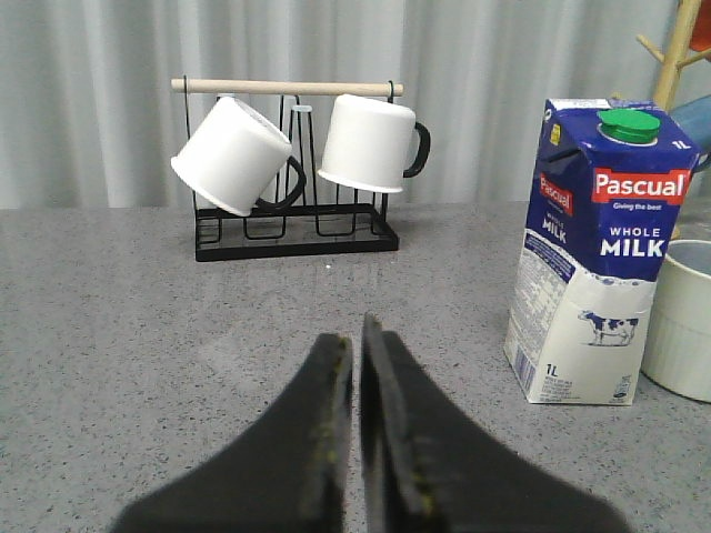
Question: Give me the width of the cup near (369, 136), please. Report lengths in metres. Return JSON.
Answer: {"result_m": 0.089}

